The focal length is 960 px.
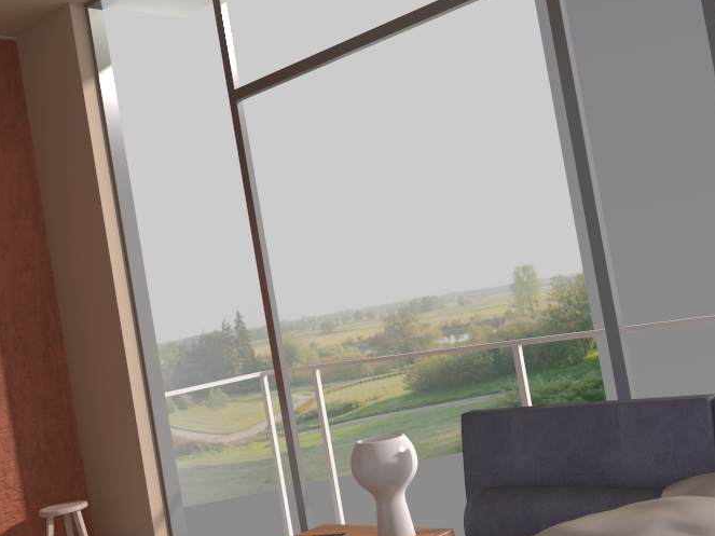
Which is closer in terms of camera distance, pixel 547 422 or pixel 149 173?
pixel 547 422

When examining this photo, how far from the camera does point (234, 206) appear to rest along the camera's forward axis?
863 inches

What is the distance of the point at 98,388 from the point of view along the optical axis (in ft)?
16.7

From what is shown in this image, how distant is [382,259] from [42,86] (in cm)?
1719

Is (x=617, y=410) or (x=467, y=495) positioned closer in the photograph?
(x=617, y=410)

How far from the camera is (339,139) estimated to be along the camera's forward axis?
22.3 meters

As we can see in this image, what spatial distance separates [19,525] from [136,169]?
17.4m

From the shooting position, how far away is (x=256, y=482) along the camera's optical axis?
850 inches

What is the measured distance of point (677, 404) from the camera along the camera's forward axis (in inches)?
101

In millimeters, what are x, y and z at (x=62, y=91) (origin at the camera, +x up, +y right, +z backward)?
(936, -1563, -5098)

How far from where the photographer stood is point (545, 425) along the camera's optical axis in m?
2.84

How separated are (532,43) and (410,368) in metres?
8.34

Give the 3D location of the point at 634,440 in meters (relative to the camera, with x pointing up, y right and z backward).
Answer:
(-0.48, 0.77, -2.63)

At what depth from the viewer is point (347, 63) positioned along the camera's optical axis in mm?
22443

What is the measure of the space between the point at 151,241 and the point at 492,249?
25.9 feet

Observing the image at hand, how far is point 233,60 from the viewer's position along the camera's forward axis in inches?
173

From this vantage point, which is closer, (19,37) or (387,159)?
(19,37)

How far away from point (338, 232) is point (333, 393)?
3698mm

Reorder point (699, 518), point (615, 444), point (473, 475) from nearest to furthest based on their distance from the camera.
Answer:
point (699, 518) < point (615, 444) < point (473, 475)

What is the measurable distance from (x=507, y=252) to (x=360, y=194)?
3746 mm

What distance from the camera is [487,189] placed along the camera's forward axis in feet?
74.3

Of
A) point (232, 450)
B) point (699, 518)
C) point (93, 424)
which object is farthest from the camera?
point (232, 450)

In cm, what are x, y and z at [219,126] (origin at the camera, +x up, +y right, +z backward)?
(324, -316, -2199)
